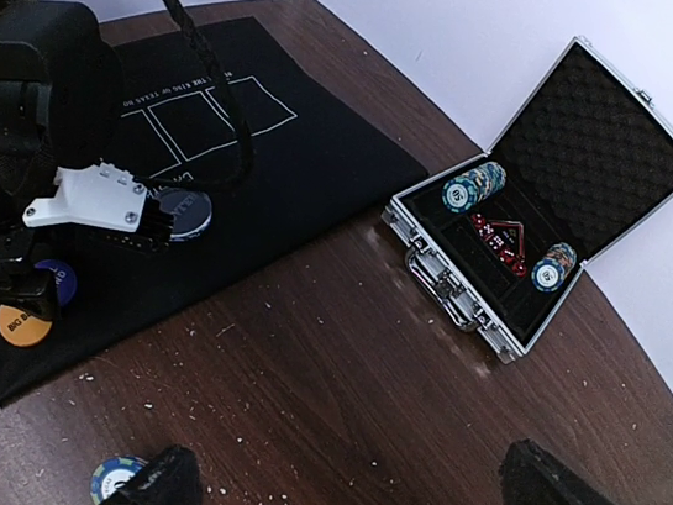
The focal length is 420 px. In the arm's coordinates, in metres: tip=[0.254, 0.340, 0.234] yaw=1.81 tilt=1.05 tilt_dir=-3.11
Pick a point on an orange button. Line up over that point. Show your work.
Orange button: pixel (22, 329)
Where the gripper would land: (245, 488)
Gap right in the picture ~ -0.188 m
Gap up in the picture ~ 0.086 m
Picture right, in the arm's axes = (cos(yaw), sin(yaw)) = (cos(1.81), sin(1.81)) = (-0.237, 0.972)
Picture up, in the arm's axes = (-sin(yaw), cos(yaw)) = (-0.972, -0.237)
Move = gap right * picture right + gap up * picture up = -0.188 * (-0.237, 0.972) + 0.086 * (-0.972, -0.237) = (-0.039, -0.203) m
New position = tip + move = (0.254, 0.340) + (-0.039, -0.203) = (0.215, 0.137) m
Length of the move = sqrt((-0.039)**2 + (-0.203)**2) = 0.207 m
Lined up before the move (within 0.02 m)? 0.207 >= 0.02, so no
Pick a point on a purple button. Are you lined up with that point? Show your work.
Purple button: pixel (63, 273)
Where the gripper would land: (245, 488)
Gap right in the picture ~ -0.165 m
Gap up in the picture ~ 0.136 m
Picture right, in the arm's axes = (cos(yaw), sin(yaw)) = (cos(1.81), sin(1.81)) = (-0.237, 0.972)
Picture up, in the arm's axes = (-sin(yaw), cos(yaw)) = (-0.972, -0.237)
Move = gap right * picture right + gap up * picture up = -0.165 * (-0.237, 0.972) + 0.136 * (-0.972, -0.237) = (-0.093, -0.193) m
New position = tip + move = (0.254, 0.340) + (-0.093, -0.193) = (0.161, 0.147) m
Length of the move = sqrt((-0.093)**2 + (-0.193)**2) = 0.214 m
Lined up (within 0.02 m)? 0.214 >= 0.02, so no
